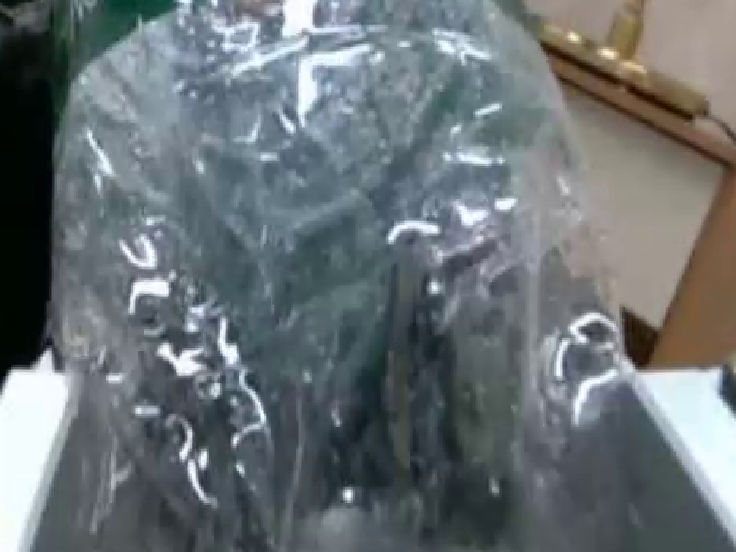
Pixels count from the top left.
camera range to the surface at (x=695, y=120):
97.5 centimetres
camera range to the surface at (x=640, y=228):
90.5 centimetres
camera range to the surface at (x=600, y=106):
92.6 centimetres
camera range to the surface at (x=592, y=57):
97.3 centimetres
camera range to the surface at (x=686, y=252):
88.4 centimetres
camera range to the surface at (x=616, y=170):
91.4 centimetres
